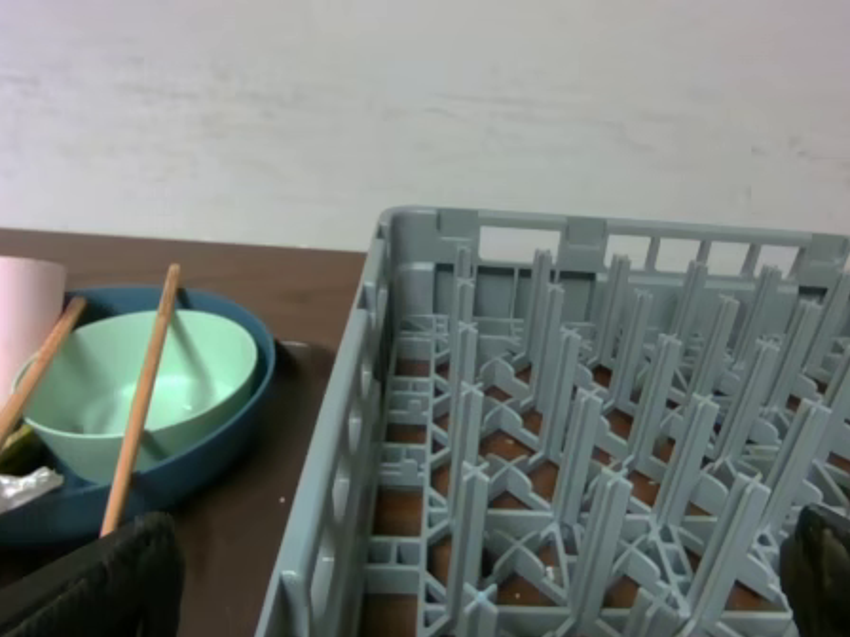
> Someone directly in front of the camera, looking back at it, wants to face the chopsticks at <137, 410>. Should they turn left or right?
Right
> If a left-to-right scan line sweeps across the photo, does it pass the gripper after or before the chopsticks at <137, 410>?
After
